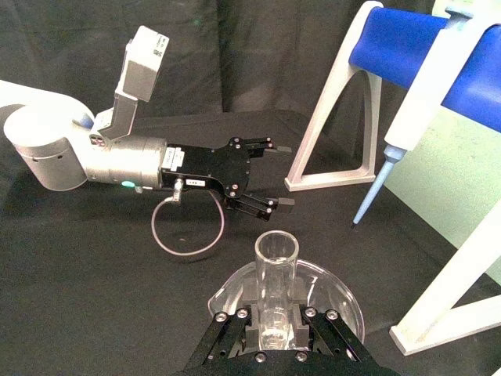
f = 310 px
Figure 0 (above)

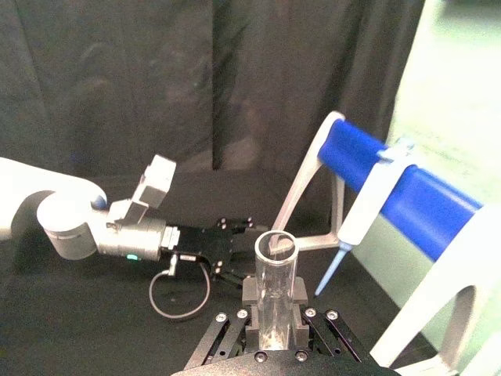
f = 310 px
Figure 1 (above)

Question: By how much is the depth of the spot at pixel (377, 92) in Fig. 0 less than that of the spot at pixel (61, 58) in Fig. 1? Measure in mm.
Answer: 189mm

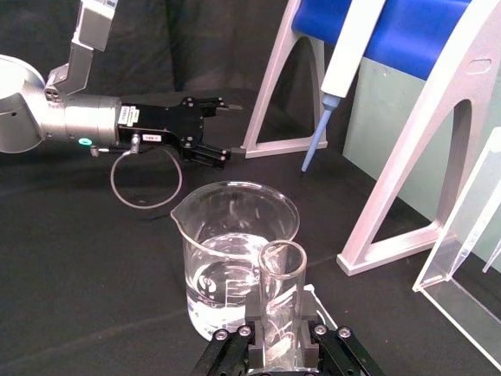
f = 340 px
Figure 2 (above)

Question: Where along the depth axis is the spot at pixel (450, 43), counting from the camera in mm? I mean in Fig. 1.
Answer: 695mm

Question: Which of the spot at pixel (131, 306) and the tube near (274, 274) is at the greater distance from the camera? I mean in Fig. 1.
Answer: The spot at pixel (131, 306)

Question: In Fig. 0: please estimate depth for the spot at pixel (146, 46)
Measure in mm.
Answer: 228mm

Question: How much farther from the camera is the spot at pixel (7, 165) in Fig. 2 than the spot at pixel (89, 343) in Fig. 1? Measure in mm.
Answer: 106mm

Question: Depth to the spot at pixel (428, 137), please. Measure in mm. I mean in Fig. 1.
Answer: 764mm

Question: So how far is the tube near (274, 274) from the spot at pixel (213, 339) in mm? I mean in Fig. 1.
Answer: 42mm

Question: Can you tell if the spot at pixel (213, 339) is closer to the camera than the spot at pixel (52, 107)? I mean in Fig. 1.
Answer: Yes

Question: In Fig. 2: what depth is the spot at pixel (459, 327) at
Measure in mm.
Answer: 325mm

